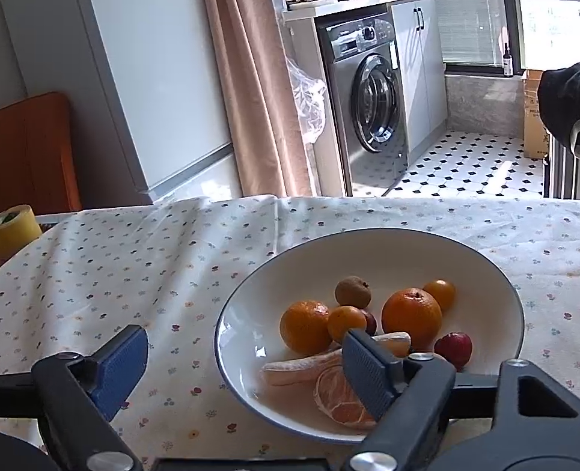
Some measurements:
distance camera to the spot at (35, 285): 45.9 centimetres
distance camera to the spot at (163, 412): 28.5 centimetres
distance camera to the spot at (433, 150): 244.1 centimetres
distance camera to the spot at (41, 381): 7.6 centimetres
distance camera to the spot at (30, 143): 106.9 centimetres
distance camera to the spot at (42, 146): 104.8 centimetres
